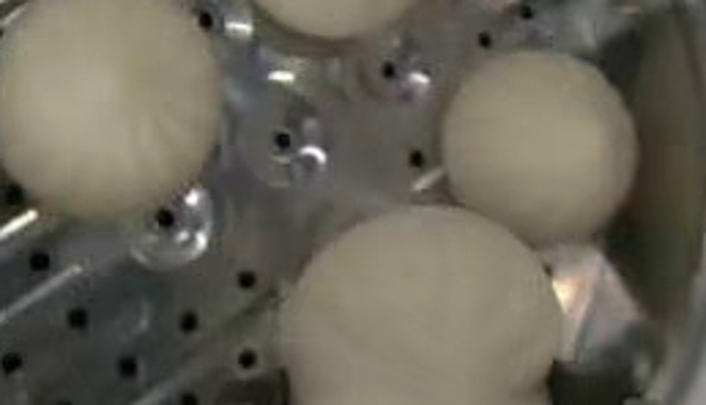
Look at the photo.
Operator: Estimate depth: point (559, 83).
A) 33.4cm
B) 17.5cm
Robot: A) 33.4cm
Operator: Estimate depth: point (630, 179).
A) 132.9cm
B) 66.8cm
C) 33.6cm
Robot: C) 33.6cm
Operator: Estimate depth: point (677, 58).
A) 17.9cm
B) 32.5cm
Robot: B) 32.5cm
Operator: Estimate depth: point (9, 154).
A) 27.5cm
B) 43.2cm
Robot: A) 27.5cm
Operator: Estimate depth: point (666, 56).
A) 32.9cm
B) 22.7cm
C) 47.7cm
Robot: A) 32.9cm
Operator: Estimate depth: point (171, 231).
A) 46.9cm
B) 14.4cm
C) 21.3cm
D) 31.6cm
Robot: D) 31.6cm
